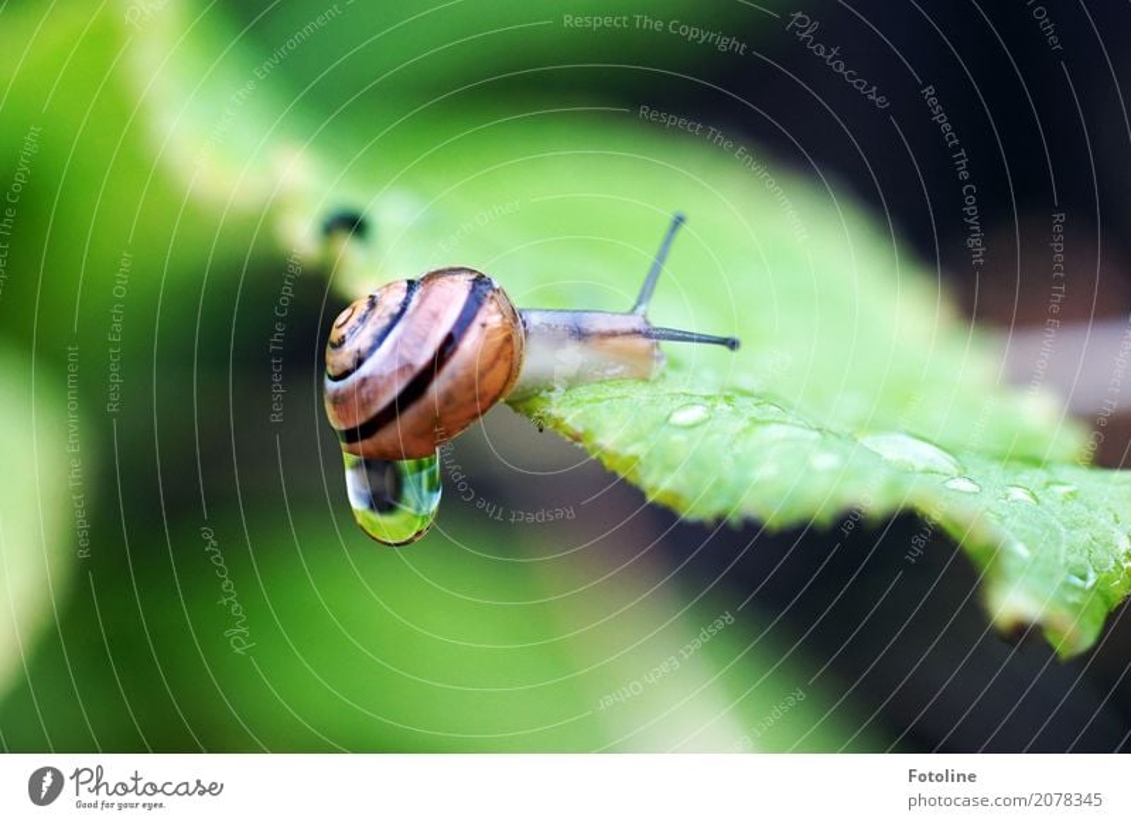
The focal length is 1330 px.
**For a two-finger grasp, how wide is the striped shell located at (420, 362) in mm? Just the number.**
15

